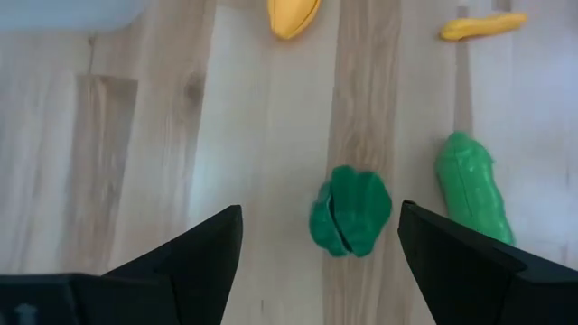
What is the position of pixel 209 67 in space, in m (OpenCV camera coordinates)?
(-0.056, -0.067, 0.199)

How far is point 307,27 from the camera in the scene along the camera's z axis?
0.682 feet

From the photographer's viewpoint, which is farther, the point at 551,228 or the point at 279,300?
the point at 551,228

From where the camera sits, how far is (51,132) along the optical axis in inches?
7.33

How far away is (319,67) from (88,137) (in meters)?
0.161

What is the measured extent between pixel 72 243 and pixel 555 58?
14.45 inches

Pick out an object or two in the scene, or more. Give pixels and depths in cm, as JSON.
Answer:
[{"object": "green cucumber", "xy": [470, 186], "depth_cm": 17.9}, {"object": "pepper", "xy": [350, 209], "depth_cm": 15.0}]

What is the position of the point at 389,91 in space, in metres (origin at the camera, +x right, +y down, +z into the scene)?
(0.070, -0.053, 0.209)

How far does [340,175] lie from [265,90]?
80 millimetres

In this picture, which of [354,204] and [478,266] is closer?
[478,266]

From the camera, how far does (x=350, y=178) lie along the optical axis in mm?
164

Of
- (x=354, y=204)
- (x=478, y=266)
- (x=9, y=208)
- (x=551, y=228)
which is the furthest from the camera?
(x=551, y=228)

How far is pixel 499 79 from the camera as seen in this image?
217mm

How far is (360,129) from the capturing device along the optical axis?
0.204 metres

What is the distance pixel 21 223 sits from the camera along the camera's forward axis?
17.9cm

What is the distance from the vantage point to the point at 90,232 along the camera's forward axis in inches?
7.19

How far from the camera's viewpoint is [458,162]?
0.183m

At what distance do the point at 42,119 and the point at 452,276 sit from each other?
0.238 meters
